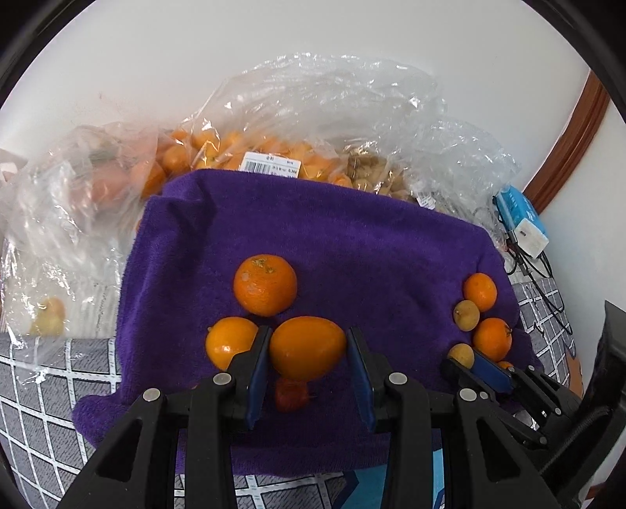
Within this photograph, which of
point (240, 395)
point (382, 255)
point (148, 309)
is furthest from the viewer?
point (382, 255)

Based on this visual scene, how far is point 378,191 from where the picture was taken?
23.1cm

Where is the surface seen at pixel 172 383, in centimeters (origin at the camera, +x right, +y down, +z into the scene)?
(-7.7, 6.2, 10.9)

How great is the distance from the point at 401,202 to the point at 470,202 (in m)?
0.190

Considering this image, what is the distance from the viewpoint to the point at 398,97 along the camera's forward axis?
0.746ft

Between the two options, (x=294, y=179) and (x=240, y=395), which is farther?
(x=294, y=179)

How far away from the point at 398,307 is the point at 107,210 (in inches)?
9.74

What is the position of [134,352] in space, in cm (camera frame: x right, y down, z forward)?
(-9.2, 4.2, 9.7)

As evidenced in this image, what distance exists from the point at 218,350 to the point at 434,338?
6.51 inches

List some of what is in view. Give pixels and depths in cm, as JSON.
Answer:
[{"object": "oval orange fruit", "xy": [307, 347], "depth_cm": 10.2}, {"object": "small red fruit", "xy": [290, 394], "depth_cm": 11.9}, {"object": "purple towel", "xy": [333, 235], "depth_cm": 21.2}, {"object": "mandarin", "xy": [265, 284], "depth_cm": 14.1}]

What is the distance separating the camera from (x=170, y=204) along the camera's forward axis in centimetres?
13.9

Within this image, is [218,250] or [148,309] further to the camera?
[218,250]

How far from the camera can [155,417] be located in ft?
0.172

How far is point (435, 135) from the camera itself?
0.789 ft

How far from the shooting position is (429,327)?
7.16 inches

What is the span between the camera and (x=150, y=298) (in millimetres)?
116

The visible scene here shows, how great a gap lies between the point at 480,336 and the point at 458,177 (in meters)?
0.233

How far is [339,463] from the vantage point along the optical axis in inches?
4.09
